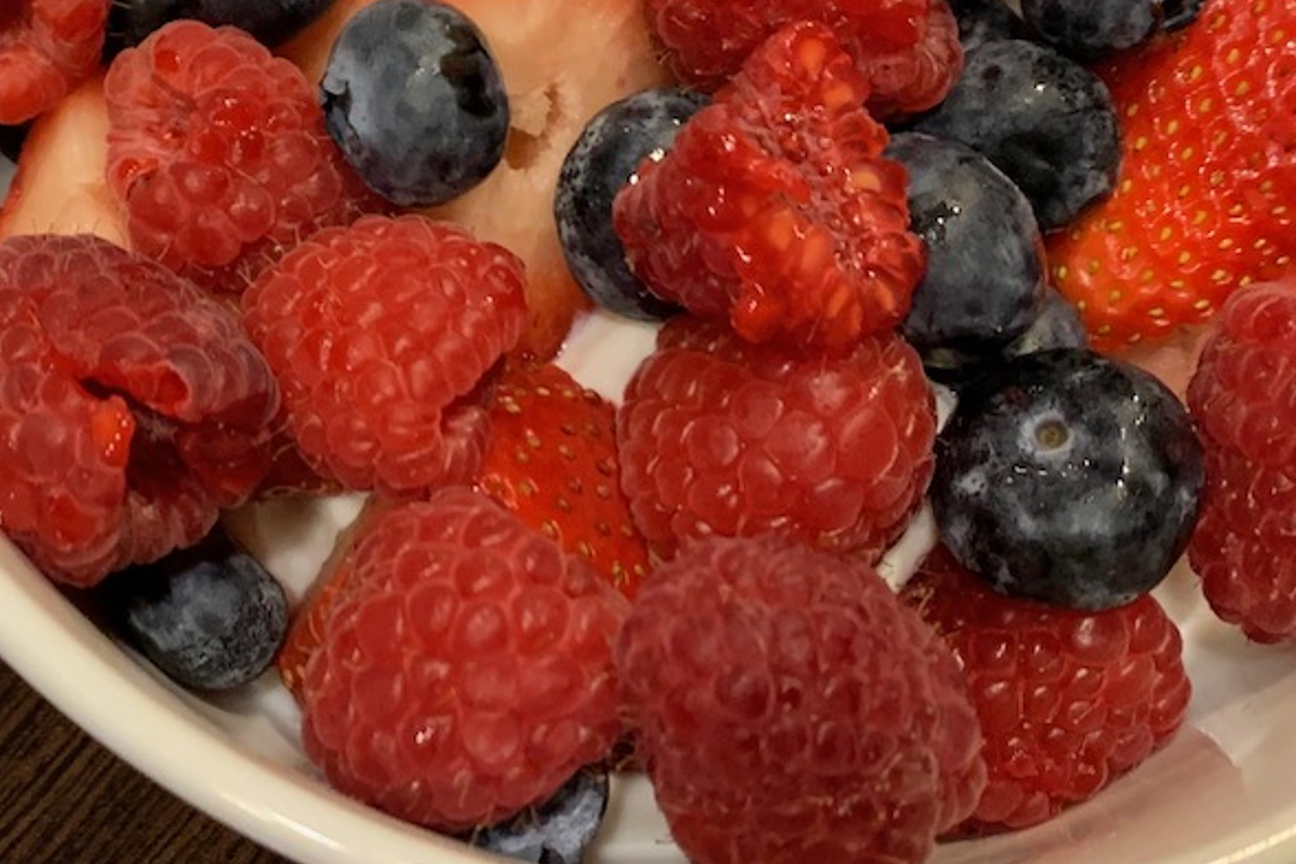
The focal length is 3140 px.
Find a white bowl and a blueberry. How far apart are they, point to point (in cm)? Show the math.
White bowl: at (1257, 713), depth: about 22.9 cm
Blueberry: at (1068, 478), depth: about 21.9 cm
Gap in the image plane: about 2.5 cm
Depth gap = 22.9 - 21.9 = 1.0 cm
Total distance = sqrt(gap in the image plane^2 + depth gap^2) = sqrt(2.5^2 + 1.0^2) = 2.7 cm
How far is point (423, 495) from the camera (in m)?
0.23
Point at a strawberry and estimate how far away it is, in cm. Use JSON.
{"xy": [531, 23], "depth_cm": 24.9}
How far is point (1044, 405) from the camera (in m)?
0.22
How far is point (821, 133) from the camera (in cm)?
22.0
